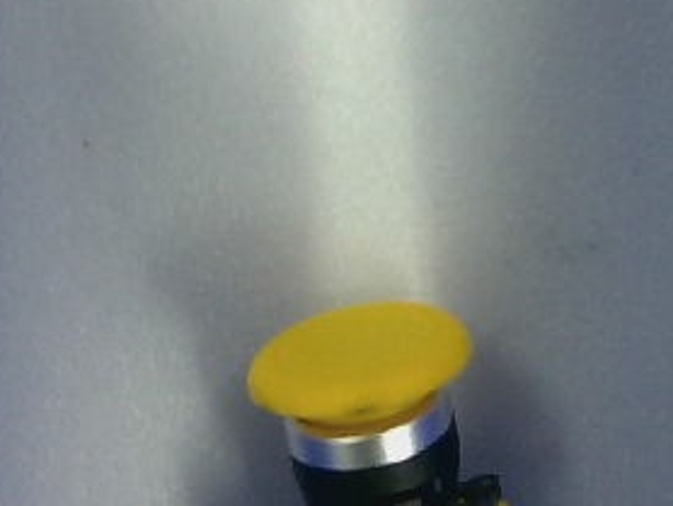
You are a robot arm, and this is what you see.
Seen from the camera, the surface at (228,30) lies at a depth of 21 cm.
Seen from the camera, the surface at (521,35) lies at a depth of 20 cm.
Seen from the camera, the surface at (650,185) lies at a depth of 21 cm.
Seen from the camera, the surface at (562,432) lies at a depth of 22 cm.
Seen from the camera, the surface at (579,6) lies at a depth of 20 cm.
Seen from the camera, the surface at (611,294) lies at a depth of 22 cm.
